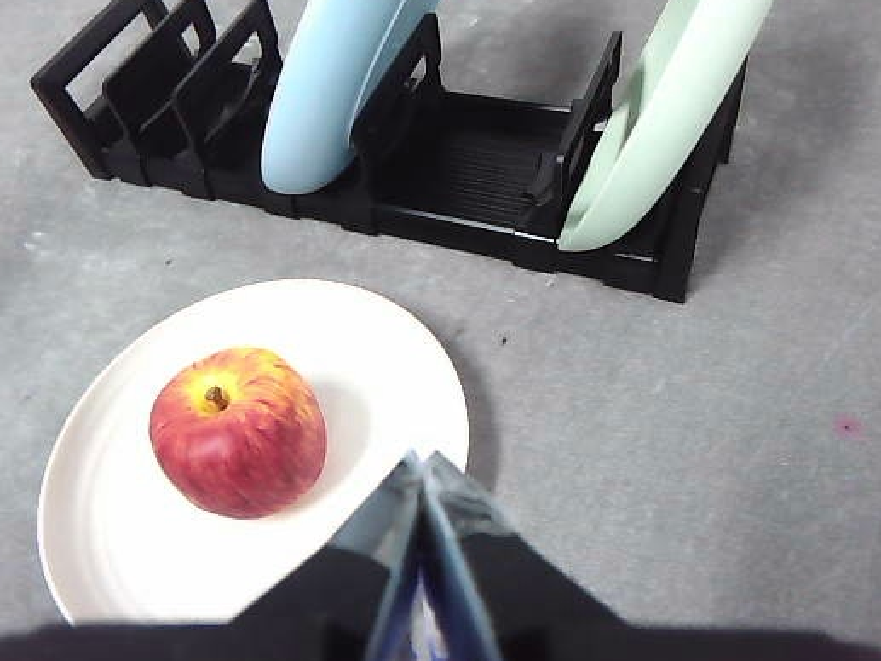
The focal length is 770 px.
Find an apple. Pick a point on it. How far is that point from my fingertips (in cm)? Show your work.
Where the fingertips would meet: pixel (421, 476), depth ≈ 13.4 cm
Apple: pixel (236, 428), depth ≈ 30.9 cm
Forward = object depth - fingertip depth = 30.9 - 13.4 = 17.5 cm
Right of the fingertips ≈ -7.5 cm
Down from the fingertips ≈ 1.5 cm
Total distance = √(forward² + right² + down²) = √(17.5² + (-7.5)² + 1.5²) = 19.1 cm
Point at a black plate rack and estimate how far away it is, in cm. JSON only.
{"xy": [471, 172], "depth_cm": 47.1}
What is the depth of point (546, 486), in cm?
34.8
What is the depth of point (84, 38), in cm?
49.3
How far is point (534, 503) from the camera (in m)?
0.344
